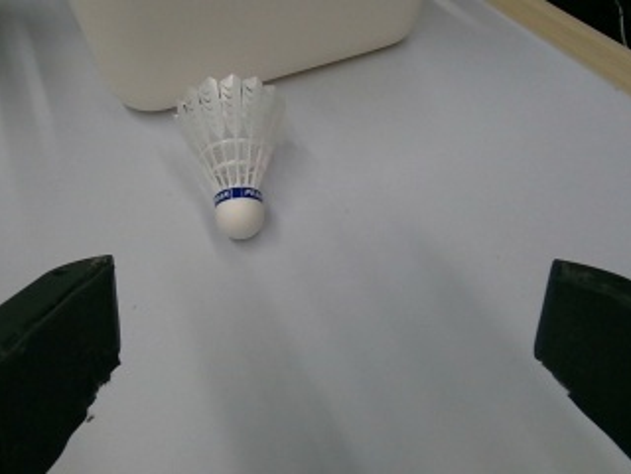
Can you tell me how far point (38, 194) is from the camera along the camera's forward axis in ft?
0.814

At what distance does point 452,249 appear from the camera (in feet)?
0.790

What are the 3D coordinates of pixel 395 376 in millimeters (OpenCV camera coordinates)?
(36, 63, 199)

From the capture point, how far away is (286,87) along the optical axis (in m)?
0.315

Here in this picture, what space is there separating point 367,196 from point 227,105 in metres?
0.096

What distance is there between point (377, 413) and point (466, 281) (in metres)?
0.085

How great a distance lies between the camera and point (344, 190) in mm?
261

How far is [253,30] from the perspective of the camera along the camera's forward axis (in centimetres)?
26.6

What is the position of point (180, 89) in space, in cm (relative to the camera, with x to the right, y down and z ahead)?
(-8.8, -9.6, 27.2)

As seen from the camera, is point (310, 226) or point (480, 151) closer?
point (310, 226)

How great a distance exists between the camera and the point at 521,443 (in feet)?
0.609

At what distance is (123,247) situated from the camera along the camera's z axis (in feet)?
0.754

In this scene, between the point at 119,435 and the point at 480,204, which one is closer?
the point at 119,435

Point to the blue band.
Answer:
(237, 194)

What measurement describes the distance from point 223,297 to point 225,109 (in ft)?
0.324

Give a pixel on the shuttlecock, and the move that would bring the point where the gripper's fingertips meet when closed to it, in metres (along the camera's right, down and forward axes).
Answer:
(235, 151), offset (-0.043, -0.052, 0.112)

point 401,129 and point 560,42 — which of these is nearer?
point 401,129

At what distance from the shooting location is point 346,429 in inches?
7.27

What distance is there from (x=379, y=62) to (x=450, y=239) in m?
0.167
